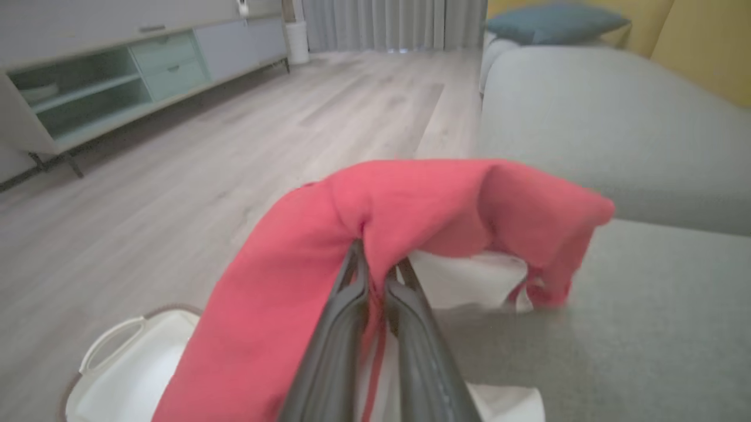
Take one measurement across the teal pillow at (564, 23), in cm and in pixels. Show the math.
Physical size ≈ 61.5 cm
Edge pixels: (486, 26), (629, 21)
Apparent size = √((629 - 486)² + (26 - 21)²) = 143 px
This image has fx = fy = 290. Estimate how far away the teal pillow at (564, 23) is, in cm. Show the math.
Depth = focal length · physical size / apparent size = 290 · 61.5 / 143 = 124.7 cm
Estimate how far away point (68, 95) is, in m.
1.23
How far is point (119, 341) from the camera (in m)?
0.51
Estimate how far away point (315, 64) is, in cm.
290.4
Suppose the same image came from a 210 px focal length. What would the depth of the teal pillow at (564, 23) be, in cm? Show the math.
Depth = focal length · physical size / apparent size = 210 · 61.5 / 143 = 90.3 cm
